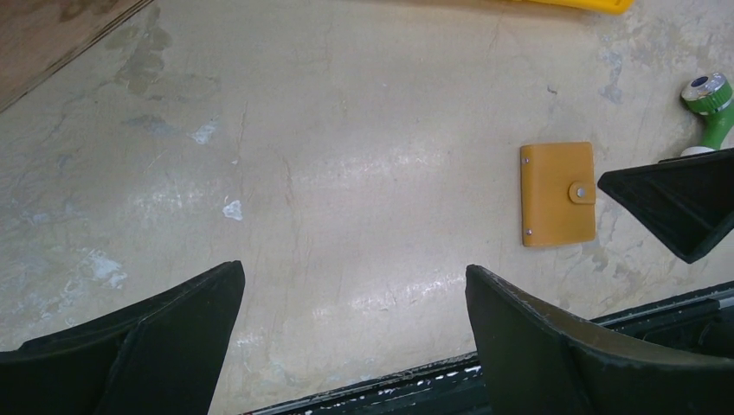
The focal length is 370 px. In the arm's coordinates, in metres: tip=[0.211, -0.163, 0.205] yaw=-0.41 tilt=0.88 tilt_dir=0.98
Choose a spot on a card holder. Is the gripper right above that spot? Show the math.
Card holder: at (557, 194)
Going straight down, the gripper lands at: (313, 241)
Gap right in the picture: about 0.244 m
Gap up in the picture: about 0.047 m
Picture right, in the arm's axes = (cos(yaw), sin(yaw)) = (cos(-0.41), sin(-0.41)) = (0.917, -0.399)
Picture up, in the arm's axes = (-sin(yaw), cos(yaw)) = (0.399, 0.917)
Move = gap right * picture right + gap up * picture up = 0.244 * (0.917, -0.399) + 0.047 * (0.399, 0.917) = (0.243, -0.054) m
Target = tip + move = (0.211, -0.163) + (0.243, -0.054) = (0.454, -0.217) m
Distance to move = sqrt(0.243^2 + (-0.054)^2) = 0.249 m
Lined up (within 0.02 m)? 0.249 >= 0.02, so no
